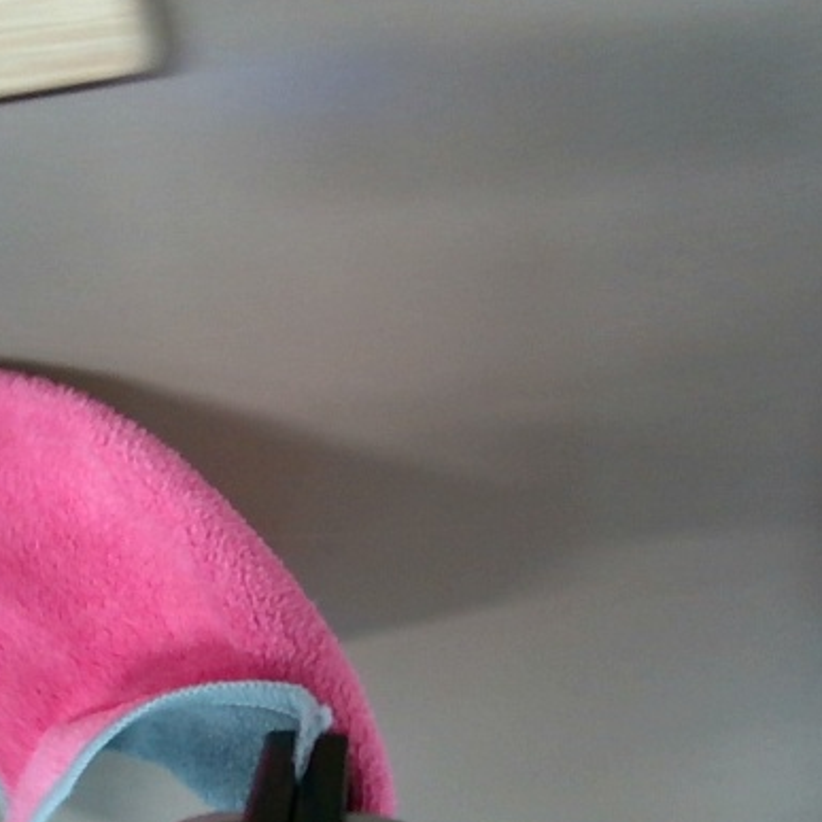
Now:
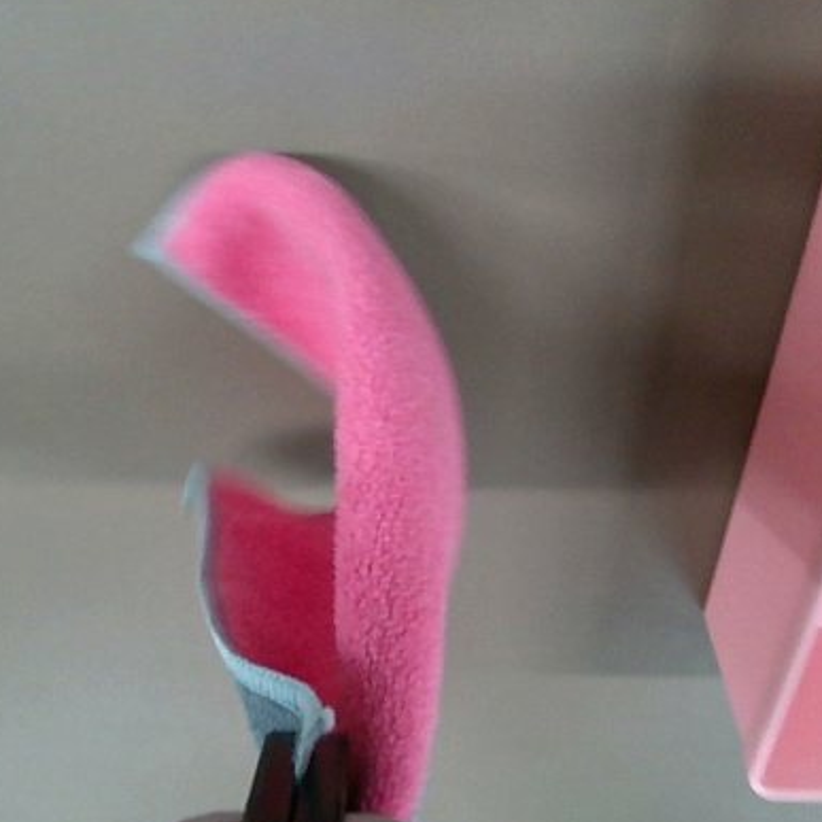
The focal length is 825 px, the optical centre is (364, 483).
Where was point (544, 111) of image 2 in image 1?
[816, 199]
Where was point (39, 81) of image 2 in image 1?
[89, 249]
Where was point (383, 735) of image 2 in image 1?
moved
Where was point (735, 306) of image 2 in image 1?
out of view
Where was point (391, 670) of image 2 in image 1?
moved
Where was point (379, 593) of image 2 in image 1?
moved
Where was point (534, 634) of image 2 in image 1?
out of view
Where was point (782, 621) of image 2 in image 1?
out of view
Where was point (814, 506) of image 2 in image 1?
out of view
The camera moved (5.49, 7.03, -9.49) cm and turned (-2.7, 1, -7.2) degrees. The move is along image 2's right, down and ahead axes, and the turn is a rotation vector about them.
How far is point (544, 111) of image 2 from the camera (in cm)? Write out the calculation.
In image 1: (816, 199)
Lens distortion: small
Without the rotation = (816, 199) rotated by (2.7, -1, 7.2) degrees = (839, 217)
Shift in x = 839 - 544 = 295 px
Pixels from centre = 839 - 364 = 475 px
Depth = (focal length · move right - pixels from centre · move ahead) / shift = (825 · 5.49 - 475 · (-9.49)) / 295 = (4529.25 - (-4507.75)) / 295 = 9037 / 295 = 30.6 cm
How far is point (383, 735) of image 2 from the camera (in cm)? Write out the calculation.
In image 1: it moved, so can't triangulate
Depth by eye ≈ 16.0 cm
